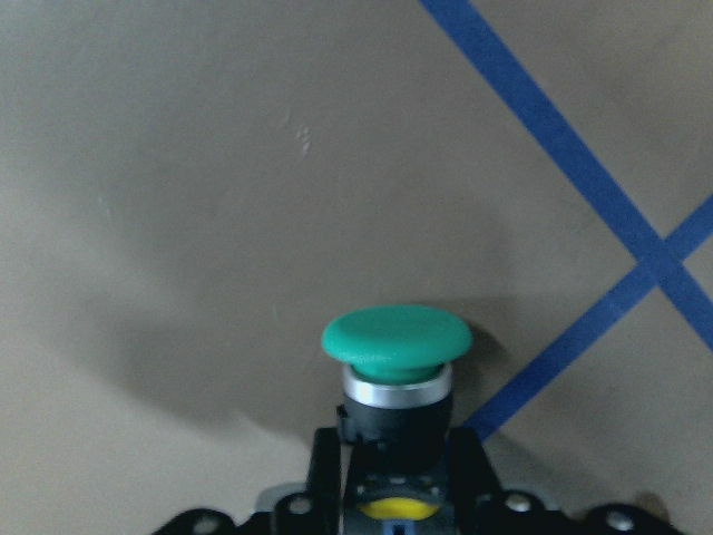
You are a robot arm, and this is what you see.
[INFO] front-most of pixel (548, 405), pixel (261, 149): pixel (261, 149)
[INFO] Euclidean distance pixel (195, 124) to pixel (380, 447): 10.0 cm
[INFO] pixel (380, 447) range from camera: 13.5 cm
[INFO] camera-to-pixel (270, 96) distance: 14.1 cm
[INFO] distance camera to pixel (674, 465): 17.5 cm
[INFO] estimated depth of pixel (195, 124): 14.1 cm
